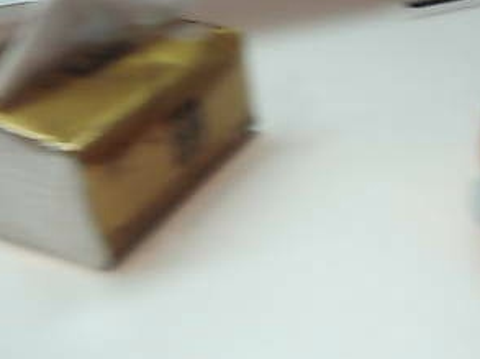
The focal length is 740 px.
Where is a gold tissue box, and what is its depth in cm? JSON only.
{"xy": [67, 169], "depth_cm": 28.7}
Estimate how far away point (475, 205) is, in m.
0.352
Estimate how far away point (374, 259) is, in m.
0.321
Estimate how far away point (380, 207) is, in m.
0.352
